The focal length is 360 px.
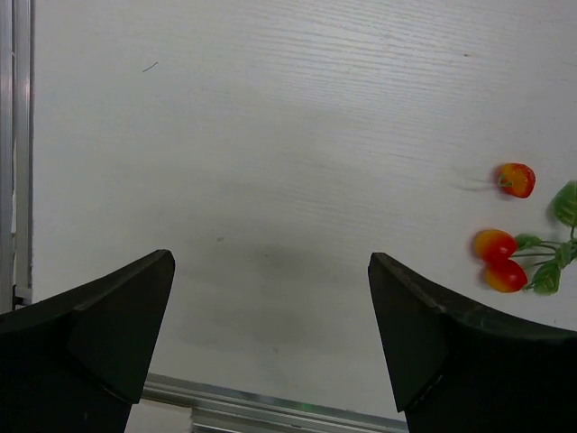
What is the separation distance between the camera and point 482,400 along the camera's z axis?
0.215 feet

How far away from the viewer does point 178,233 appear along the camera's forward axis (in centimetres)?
27.8

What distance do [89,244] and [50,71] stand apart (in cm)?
13.2

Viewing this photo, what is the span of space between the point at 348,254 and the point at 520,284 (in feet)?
0.399

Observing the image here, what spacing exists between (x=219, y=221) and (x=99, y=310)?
0.182 m

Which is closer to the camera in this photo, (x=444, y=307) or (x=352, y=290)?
(x=444, y=307)

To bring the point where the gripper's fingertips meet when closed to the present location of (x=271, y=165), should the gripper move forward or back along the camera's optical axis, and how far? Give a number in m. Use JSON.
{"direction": "forward", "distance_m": 0.112}

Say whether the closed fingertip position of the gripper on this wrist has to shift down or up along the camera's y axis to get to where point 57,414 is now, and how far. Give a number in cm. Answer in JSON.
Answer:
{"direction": "down", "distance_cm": 2.6}

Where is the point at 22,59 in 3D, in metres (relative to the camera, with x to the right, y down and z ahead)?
(-0.190, -0.117, 0.257)

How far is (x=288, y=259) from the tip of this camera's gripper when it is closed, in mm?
129

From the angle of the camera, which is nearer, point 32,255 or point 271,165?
point 271,165

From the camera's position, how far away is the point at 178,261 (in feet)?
0.929

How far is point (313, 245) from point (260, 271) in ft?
0.155

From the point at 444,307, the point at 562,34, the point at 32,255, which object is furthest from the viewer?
the point at 32,255

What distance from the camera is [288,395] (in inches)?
11.99

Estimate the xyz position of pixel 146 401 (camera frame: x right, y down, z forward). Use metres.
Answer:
(-0.119, 0.160, 0.308)

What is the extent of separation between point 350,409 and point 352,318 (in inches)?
3.39

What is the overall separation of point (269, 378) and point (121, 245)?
166 mm

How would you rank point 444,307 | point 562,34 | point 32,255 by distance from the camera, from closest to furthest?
point 444,307
point 562,34
point 32,255

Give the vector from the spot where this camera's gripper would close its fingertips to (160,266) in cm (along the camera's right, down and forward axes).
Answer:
(-4.2, 0.1, -1.3)

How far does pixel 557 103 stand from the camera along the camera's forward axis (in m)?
0.240

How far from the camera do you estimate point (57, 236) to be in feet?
0.936

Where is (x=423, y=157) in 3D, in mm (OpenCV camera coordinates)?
(102, -45, 253)

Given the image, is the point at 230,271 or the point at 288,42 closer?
the point at 288,42

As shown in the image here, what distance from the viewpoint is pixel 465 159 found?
0.826 ft

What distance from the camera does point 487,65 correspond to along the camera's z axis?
0.778 ft

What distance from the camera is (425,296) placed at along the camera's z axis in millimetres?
95
